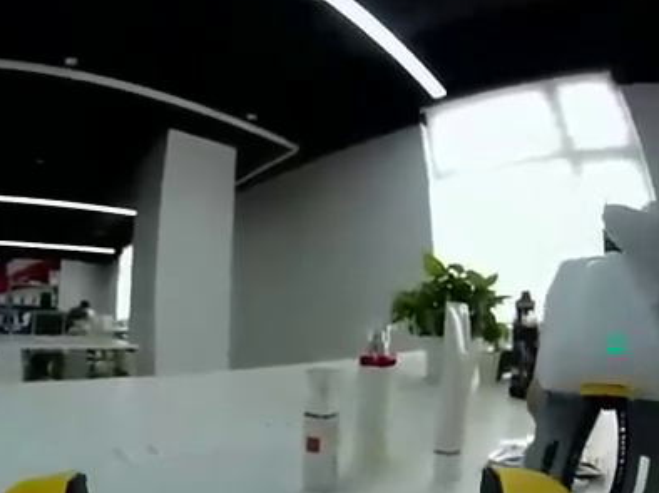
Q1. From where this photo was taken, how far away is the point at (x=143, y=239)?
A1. That's 9.0 feet.

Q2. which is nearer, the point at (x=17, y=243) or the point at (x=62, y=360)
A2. Closer: the point at (x=62, y=360)

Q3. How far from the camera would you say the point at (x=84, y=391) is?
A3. I'd estimate 2.0 feet.

